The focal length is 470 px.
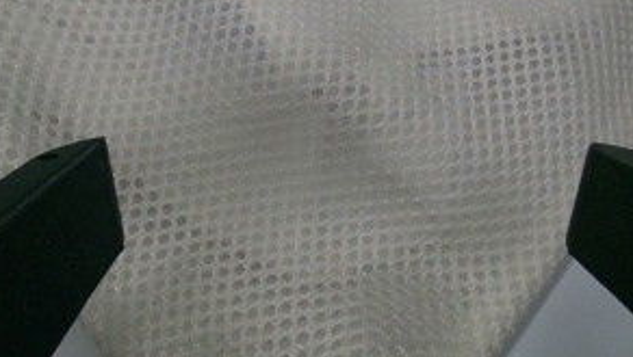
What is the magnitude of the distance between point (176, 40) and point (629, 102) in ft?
0.47

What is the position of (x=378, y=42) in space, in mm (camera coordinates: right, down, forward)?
(20, -43, 149)

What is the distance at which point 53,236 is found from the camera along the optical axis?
2.87 inches

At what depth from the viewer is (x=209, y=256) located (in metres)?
0.13

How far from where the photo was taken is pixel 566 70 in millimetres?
150

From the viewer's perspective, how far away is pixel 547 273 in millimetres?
128

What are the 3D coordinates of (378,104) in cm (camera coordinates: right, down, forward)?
(1.8, -2.2, 14.1)

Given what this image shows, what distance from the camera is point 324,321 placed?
0.12 meters

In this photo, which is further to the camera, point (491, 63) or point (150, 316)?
point (491, 63)

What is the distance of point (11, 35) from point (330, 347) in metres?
0.12

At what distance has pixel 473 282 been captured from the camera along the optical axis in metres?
0.13

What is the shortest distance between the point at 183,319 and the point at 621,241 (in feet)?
0.32

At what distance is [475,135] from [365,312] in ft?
0.21

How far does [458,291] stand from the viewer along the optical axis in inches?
4.94

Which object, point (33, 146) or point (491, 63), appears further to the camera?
point (491, 63)

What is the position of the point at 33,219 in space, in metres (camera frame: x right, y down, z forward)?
(-0.042, 0.006, 0.069)

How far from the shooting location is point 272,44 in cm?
13.8

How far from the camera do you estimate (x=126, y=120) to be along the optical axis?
0.437 ft

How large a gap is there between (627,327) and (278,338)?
10.4 centimetres

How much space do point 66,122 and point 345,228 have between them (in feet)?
0.27
